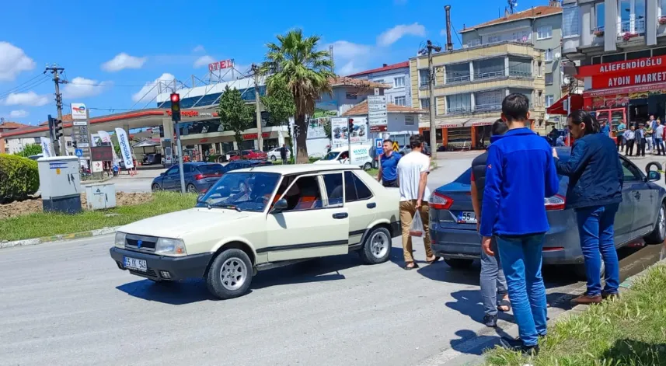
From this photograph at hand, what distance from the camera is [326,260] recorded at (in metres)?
8.98

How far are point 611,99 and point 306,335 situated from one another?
33164 mm

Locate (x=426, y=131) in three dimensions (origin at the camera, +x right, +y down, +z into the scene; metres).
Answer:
(10.76, -5.92, 63.97)

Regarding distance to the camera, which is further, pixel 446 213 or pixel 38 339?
pixel 446 213

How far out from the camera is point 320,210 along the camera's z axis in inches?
296

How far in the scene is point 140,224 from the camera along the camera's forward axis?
7.07 m

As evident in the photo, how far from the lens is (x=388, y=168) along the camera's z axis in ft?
31.3

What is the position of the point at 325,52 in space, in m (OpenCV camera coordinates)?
(-0.48, -8.14, 34.56)

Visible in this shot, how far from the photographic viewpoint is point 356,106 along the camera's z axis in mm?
56875

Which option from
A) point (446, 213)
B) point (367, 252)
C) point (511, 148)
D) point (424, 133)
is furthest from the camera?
point (424, 133)

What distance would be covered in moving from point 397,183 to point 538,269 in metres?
5.59

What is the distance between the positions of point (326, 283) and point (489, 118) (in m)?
53.1

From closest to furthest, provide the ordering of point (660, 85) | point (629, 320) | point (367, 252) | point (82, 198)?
point (629, 320) < point (367, 252) < point (82, 198) < point (660, 85)

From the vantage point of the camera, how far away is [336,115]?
57906mm

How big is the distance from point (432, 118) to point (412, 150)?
1184 inches

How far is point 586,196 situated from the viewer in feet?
17.3

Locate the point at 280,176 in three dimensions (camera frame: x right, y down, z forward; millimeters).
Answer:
(-711, -94, 7457)

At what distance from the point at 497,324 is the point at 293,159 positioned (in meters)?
44.1

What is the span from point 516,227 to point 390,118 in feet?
171

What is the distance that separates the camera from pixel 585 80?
1350 inches

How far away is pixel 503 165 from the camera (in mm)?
3953

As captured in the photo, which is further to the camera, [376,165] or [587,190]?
[376,165]

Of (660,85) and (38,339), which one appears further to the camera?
(660,85)
